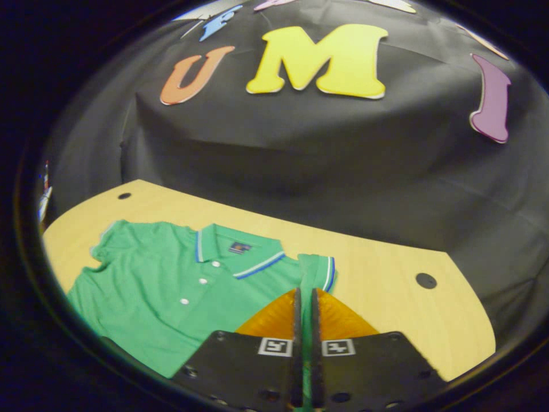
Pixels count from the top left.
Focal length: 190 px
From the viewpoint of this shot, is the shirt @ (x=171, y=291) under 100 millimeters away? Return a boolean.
false

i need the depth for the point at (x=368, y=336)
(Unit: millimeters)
55 millimeters

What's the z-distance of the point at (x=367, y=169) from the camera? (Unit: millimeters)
351 millimeters

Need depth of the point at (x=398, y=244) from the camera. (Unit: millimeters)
391 millimeters

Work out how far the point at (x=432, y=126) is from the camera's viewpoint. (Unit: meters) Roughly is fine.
0.23 meters

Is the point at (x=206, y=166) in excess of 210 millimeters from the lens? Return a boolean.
true

